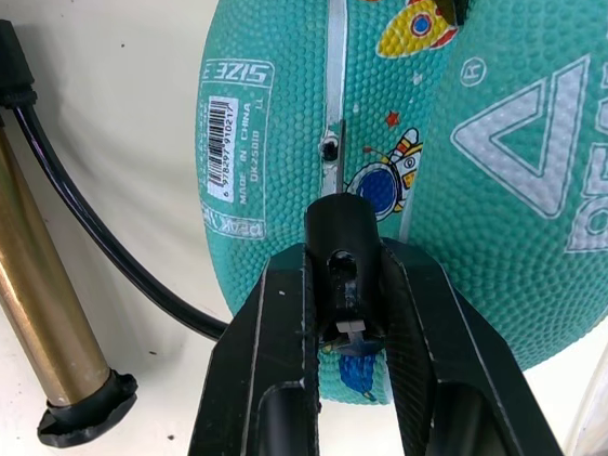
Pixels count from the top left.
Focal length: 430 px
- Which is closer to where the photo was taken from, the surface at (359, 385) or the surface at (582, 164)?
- The surface at (582, 164)
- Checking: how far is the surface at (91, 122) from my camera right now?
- 18.3 cm
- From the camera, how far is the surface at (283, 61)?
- 11.3 cm
